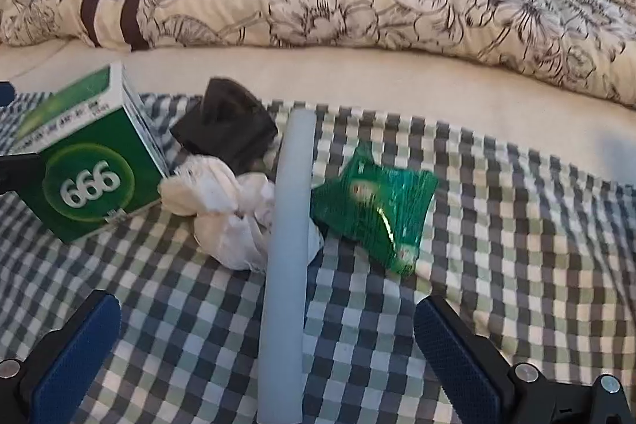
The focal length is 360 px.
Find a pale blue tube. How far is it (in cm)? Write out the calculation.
Pixel: (287, 267)
Endpoints: (267, 266), (306, 268)
Span in the image = √((306 - 267)² + (268 - 266)²) = 39 px
Actual span ≈ 1.9 cm
Distance = focal length · actual span / span in the image = 360 · 1.9 / 39 = 17.5 cm
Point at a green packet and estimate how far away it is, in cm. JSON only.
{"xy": [375, 203], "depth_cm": 18.3}
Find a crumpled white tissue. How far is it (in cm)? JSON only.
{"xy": [229, 209], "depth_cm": 19.3}
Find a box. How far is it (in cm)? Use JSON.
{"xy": [92, 163], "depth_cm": 19.1}
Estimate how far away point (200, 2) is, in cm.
35.3
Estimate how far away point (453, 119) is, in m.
0.257
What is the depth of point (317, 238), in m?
0.199
